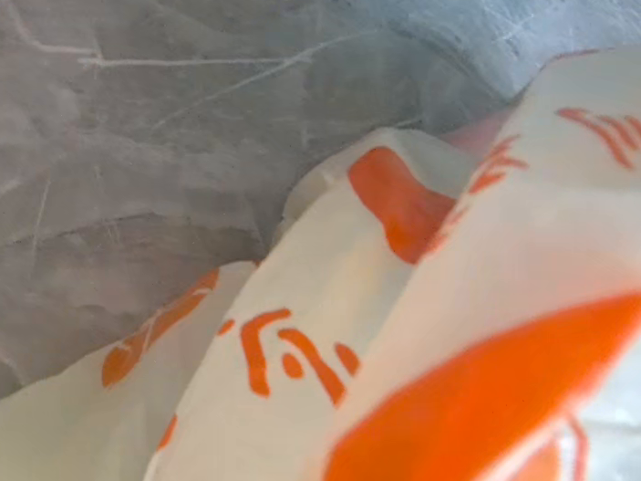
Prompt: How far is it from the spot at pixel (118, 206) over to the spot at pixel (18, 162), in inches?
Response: 1.4 in

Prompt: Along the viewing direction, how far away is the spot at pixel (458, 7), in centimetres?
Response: 31.6 cm

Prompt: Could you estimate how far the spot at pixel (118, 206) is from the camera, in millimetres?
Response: 194 mm

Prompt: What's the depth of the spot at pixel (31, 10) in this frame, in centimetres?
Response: 18.3 cm

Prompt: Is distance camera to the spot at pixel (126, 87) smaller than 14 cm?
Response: no

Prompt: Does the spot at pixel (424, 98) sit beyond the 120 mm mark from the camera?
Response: yes

